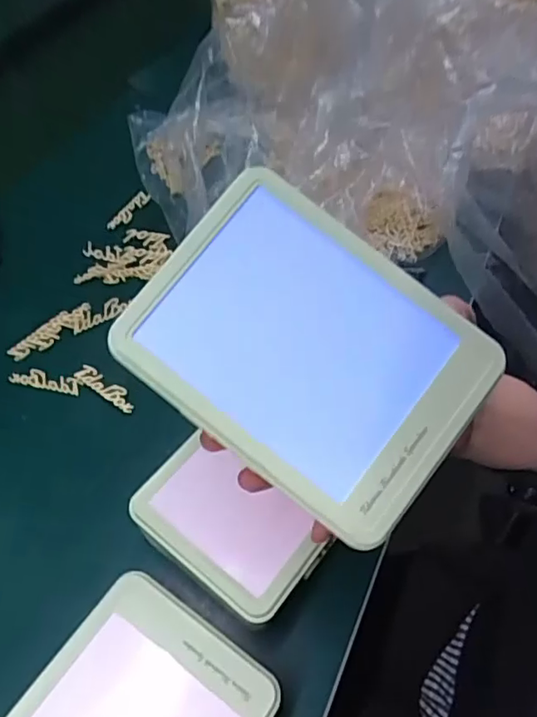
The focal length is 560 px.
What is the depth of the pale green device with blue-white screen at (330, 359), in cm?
23.4
